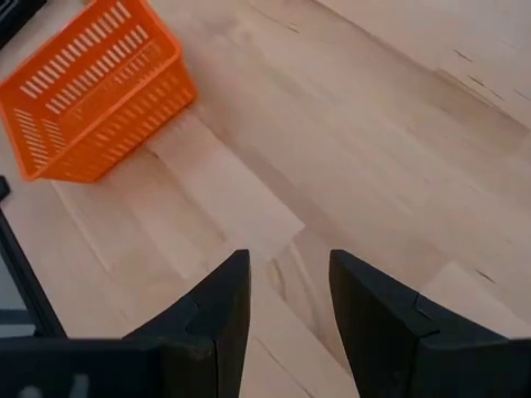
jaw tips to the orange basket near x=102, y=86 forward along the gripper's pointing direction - 26 cm
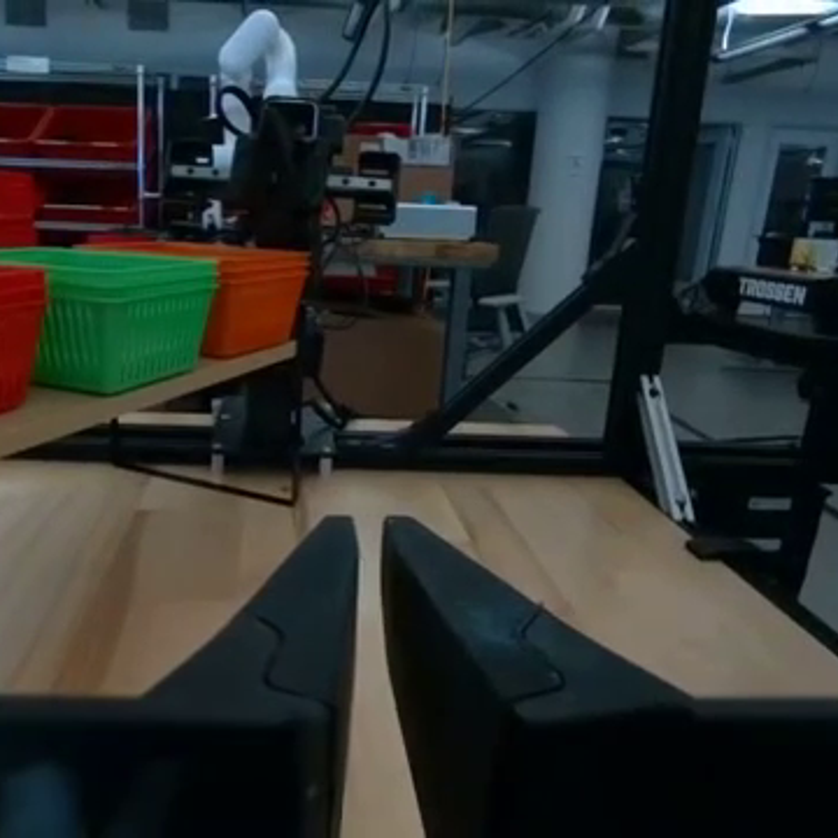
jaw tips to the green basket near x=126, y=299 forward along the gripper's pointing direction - 32 cm
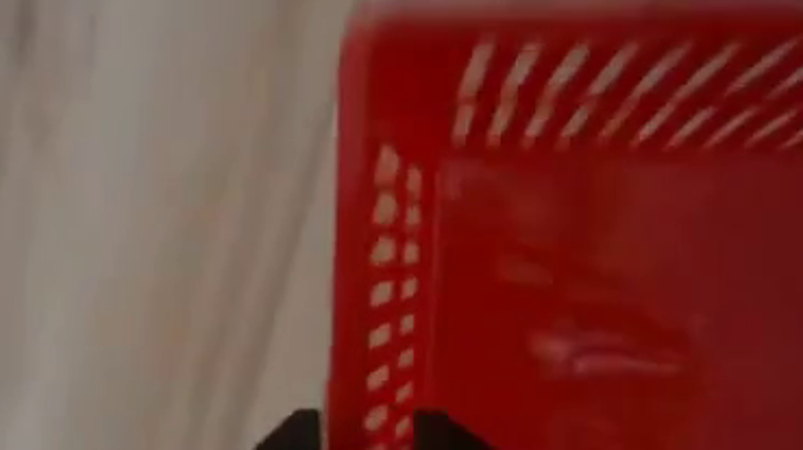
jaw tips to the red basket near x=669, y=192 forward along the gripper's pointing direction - 6 cm
